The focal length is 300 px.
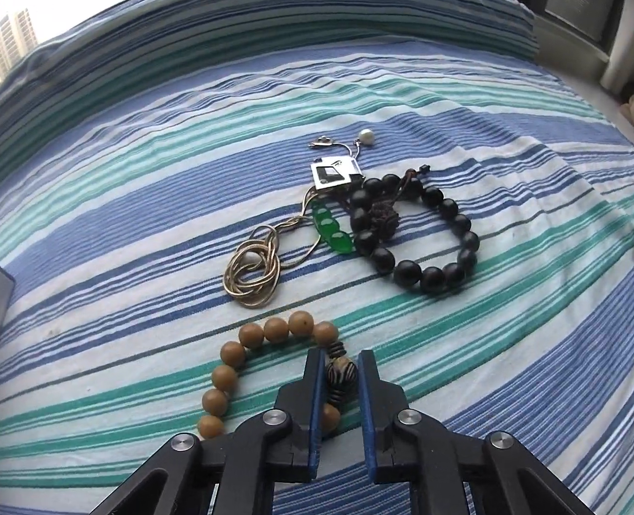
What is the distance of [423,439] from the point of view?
6.4 cm

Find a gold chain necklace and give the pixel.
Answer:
(253, 272)

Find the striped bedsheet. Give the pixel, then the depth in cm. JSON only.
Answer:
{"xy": [536, 301], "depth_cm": 13.5}

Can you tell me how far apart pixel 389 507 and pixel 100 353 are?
0.159m

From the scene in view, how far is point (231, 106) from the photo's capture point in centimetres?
23.8

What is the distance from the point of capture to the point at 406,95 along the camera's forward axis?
0.802 ft

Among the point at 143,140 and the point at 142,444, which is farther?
the point at 143,140

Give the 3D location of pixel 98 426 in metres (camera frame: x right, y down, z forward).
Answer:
(-0.113, 0.081, 0.104)

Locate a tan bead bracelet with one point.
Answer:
(244, 350)

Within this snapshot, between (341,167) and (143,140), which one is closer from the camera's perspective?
(341,167)

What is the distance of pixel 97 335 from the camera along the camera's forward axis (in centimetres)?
13.0

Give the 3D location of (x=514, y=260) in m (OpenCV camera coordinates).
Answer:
(0.114, -0.001, 0.149)

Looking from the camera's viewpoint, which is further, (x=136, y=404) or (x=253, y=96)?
(x=253, y=96)

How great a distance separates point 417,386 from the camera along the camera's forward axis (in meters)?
0.116

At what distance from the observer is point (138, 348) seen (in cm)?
12.7

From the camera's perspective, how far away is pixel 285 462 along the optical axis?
0.063 m

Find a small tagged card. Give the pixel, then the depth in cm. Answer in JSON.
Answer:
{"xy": [334, 174], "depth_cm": 17.0}

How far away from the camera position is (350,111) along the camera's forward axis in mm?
227

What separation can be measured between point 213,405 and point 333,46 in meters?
0.405

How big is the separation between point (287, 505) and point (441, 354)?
9.5cm

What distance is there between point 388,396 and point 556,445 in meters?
0.107

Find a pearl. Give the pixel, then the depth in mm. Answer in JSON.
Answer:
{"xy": [366, 136], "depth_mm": 199}

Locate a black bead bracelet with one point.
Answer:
[419, 233]
